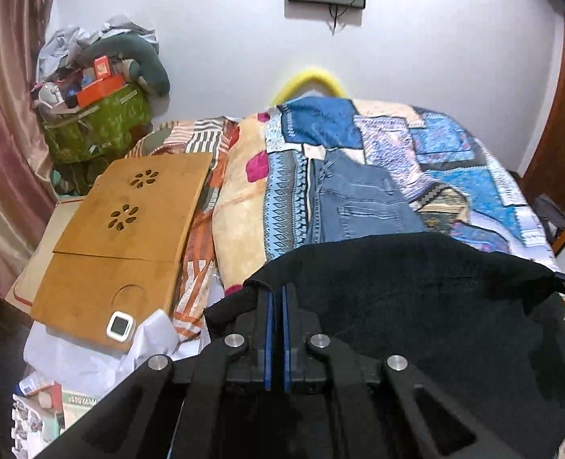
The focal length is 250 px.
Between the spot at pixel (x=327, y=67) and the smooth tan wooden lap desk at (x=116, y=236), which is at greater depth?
Farther: the spot at pixel (x=327, y=67)
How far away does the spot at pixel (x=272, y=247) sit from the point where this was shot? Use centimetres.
Looks like 39.1 cm.
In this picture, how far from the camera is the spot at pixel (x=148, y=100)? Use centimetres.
The spot at pixel (x=148, y=100) sits about 122.5 cm away.
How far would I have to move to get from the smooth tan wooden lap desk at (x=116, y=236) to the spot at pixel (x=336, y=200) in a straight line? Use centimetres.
Roughly 43.8 cm in a straight line.
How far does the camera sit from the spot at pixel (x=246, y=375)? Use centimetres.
Its depth is about 6.4 cm.
